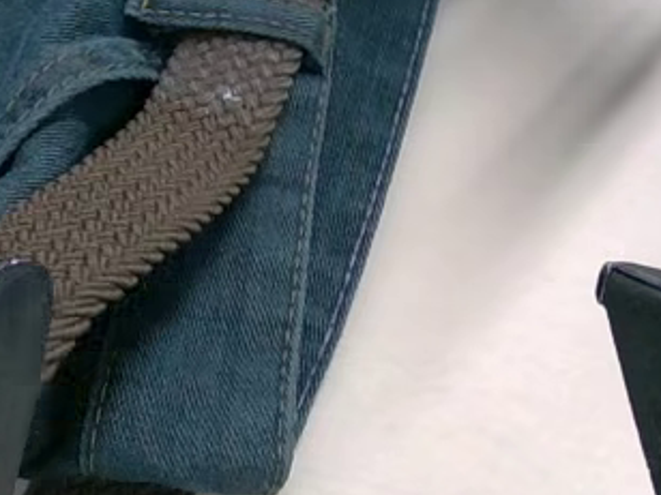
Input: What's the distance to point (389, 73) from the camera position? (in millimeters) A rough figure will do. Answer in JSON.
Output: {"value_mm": 213}
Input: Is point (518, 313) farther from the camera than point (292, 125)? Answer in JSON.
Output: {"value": true}
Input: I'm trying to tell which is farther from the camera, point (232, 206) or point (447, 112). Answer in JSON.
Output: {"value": "point (447, 112)"}
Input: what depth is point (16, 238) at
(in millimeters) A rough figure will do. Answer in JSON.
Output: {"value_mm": 141}
